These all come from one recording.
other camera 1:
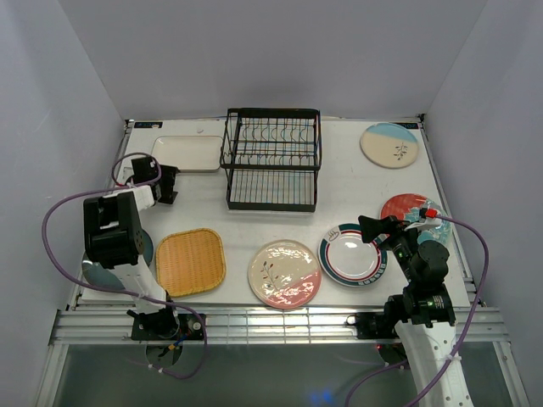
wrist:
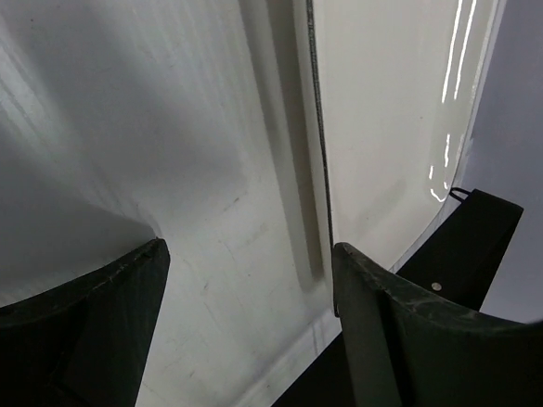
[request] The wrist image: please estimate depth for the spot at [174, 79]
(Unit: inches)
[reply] 4.9 inches.
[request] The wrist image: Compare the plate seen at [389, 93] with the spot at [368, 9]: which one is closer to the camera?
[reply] The spot at [368, 9].
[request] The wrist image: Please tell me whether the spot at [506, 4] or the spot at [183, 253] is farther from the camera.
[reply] The spot at [506, 4].
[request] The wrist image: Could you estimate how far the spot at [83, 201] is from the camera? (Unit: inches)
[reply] 4.7 inches.
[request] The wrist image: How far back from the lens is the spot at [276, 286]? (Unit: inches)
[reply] 9.4 inches.
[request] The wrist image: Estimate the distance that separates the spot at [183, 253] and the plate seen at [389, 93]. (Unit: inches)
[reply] 6.4 inches.
